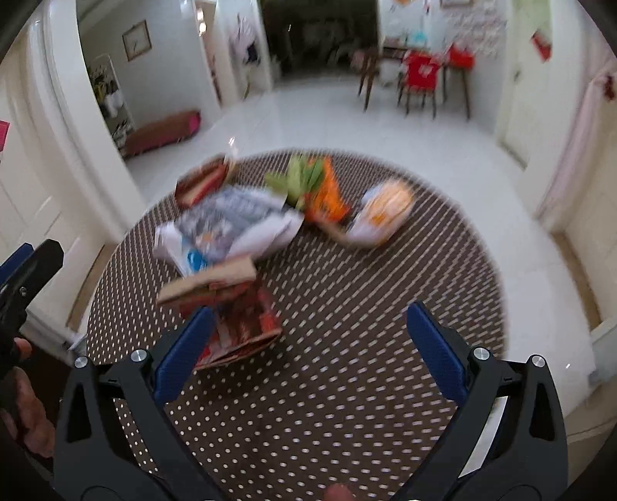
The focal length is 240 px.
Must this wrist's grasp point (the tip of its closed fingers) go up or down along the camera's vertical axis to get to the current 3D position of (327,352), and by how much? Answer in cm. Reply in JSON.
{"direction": "down", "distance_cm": 6.9}

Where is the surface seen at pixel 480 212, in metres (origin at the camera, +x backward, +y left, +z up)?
(-1.260, -1.117, 0.183)

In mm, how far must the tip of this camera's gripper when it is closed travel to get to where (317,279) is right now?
138

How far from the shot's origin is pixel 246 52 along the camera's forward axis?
10.223 feet

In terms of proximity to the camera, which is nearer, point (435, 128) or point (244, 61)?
point (435, 128)

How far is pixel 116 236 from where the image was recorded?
1.29 meters

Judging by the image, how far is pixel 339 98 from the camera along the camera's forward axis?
11.896 feet

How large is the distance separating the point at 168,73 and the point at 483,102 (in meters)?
4.10

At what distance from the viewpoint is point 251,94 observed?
370.4 centimetres

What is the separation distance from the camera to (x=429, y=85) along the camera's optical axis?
2.03m

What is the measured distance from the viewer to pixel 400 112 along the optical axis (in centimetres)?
275.8

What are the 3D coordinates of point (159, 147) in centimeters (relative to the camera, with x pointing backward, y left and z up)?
(-280.0, 218.6, 135.0)

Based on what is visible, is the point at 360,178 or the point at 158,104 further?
the point at 158,104

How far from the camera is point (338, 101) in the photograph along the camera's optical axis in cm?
345.8

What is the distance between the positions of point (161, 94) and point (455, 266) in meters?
3.77

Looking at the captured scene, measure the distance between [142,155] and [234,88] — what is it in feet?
6.30

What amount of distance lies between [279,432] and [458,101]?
3865mm

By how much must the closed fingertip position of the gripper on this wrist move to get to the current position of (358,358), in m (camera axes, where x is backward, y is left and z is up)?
(-0.067, -0.044, -0.072)

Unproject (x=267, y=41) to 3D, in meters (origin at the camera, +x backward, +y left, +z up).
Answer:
(-3.273, 0.782, 3.721)

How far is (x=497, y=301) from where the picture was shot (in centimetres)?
20.5

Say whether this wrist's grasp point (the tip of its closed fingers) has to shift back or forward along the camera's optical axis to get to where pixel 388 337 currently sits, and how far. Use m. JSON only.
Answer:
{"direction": "forward", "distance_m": 0.077}

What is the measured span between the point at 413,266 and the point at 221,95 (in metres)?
4.40

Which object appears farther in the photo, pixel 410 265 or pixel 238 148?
pixel 238 148

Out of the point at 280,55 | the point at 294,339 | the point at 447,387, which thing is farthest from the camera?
the point at 280,55

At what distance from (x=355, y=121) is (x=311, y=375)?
2.94 meters

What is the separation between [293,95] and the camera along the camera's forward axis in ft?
13.33

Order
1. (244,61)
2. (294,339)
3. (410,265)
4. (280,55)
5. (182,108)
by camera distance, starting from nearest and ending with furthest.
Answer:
(294,339) → (410,265) → (182,108) → (244,61) → (280,55)
